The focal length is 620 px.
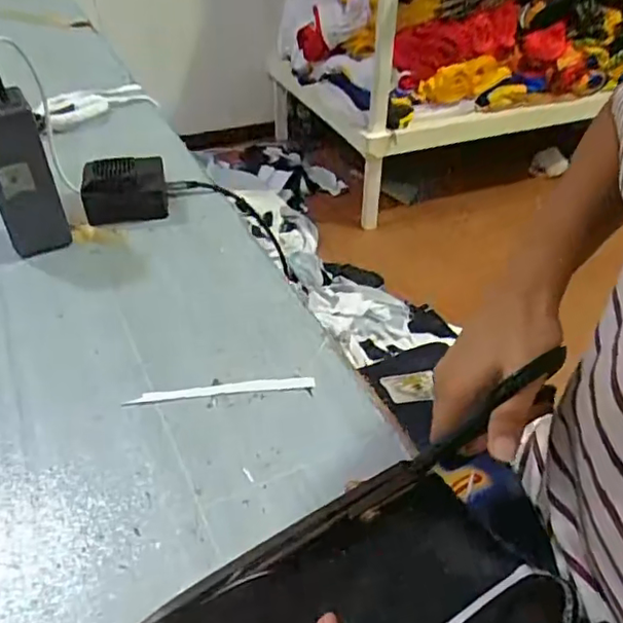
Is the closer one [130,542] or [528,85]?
[130,542]

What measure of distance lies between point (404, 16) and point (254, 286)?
51.41 inches

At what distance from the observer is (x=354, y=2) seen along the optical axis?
5.431ft

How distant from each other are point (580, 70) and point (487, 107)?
0.300 m

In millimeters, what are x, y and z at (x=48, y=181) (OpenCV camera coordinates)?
(-216, -107, 521)

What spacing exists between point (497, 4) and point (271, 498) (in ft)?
5.626

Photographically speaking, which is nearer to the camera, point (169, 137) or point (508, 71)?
point (169, 137)

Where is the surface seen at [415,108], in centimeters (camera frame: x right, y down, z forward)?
(28.4, -55.0, 169.1)

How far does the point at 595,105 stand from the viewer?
190.4 cm

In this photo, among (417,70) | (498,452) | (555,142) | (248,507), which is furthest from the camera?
(555,142)

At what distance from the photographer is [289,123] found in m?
2.209

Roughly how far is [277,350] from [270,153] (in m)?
1.759

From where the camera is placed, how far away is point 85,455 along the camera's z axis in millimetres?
393

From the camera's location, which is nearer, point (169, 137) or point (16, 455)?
point (16, 455)

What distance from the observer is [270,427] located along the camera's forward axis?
410mm

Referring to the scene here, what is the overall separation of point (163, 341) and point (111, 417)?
0.076 metres

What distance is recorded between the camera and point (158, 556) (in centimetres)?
34.0

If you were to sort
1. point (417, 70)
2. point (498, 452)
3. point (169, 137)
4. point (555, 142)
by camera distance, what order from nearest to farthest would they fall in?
point (498, 452), point (169, 137), point (417, 70), point (555, 142)

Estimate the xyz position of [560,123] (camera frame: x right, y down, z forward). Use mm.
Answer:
(777, -583, 1920)

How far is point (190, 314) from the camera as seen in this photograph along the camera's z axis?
498 mm

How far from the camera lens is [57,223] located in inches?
21.55

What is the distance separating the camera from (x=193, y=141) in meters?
2.213

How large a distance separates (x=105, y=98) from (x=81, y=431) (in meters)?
0.532
